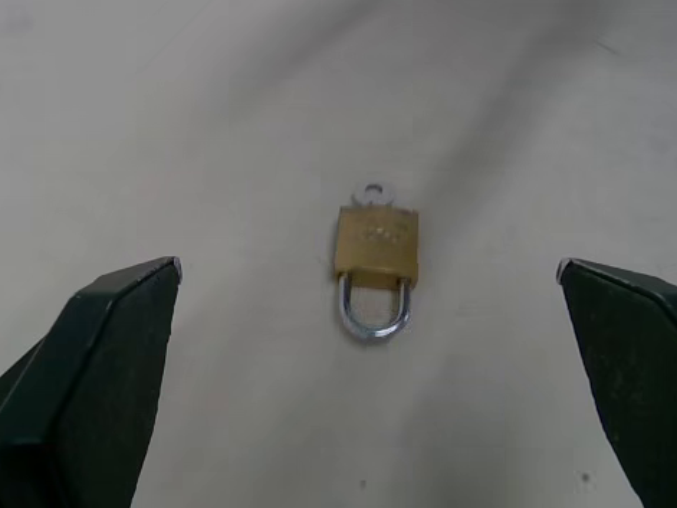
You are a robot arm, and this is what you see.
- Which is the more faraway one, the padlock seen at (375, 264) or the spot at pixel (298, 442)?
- The padlock seen at (375, 264)
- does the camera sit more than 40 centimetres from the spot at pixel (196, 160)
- No
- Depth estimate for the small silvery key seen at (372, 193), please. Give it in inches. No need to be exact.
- 7 inches
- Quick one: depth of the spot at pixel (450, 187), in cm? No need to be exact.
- 17 centimetres
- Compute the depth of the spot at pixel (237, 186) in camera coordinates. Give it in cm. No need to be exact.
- 17 centimetres
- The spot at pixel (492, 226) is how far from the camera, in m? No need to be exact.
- 0.17 metres
